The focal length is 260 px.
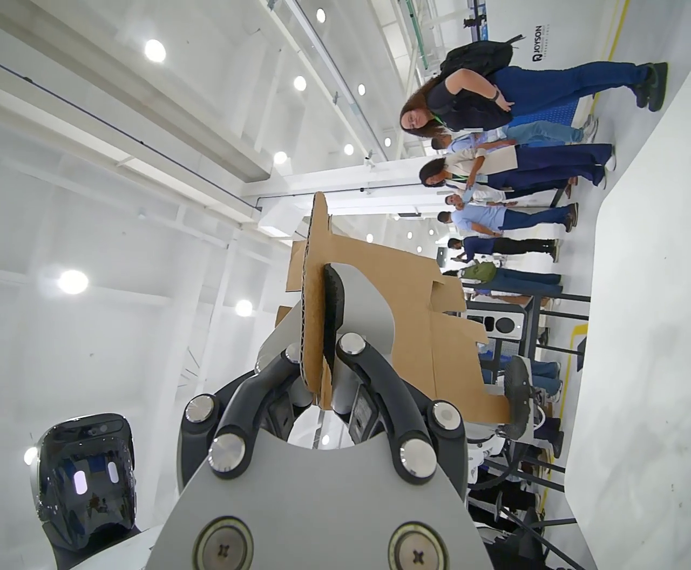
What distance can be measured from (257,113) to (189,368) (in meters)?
3.954

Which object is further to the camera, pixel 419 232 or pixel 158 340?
pixel 419 232

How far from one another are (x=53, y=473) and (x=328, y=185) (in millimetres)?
3711

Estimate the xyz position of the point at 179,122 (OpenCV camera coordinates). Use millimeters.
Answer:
(-1787, -1922, 3080)

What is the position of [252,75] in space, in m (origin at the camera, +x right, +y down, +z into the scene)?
(-1.104, -3.044, 3.712)

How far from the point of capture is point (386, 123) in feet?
17.634

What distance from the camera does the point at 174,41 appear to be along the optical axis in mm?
2963

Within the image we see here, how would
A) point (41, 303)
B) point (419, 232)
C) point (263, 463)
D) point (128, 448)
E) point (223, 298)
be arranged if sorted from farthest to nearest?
point (419, 232), point (223, 298), point (41, 303), point (128, 448), point (263, 463)

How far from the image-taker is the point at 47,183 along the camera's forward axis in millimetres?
2542

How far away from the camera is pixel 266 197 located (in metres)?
4.100

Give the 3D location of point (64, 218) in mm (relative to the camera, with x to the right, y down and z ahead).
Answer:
(-2761, -666, 2655)

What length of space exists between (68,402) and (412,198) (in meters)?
4.569

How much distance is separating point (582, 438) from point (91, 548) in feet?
2.829

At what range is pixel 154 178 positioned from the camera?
311.0 cm

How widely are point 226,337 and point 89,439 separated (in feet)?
12.178

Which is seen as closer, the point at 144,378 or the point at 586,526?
the point at 586,526

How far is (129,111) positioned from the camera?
283.7 cm

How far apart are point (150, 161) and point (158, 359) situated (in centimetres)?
243.3

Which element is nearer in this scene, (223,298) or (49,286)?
(49,286)

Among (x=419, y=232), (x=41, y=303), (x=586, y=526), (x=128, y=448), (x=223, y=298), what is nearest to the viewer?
(x=586, y=526)

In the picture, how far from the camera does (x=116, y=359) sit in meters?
3.072

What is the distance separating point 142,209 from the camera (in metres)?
3.207

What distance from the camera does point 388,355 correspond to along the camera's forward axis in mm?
100
